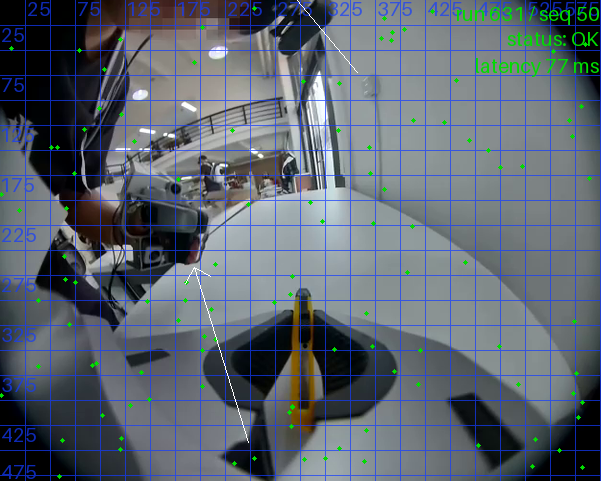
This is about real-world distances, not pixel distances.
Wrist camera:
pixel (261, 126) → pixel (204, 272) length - 215.8 in
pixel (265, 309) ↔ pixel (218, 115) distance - 249.0 in
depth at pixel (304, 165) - 155.2 in
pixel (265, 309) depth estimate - 6.9 in
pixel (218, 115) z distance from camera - 144.9 in
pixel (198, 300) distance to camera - 7.8 in
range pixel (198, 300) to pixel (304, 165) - 172.8 in
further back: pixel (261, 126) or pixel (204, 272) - pixel (261, 126)
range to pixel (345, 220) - 15.6 in
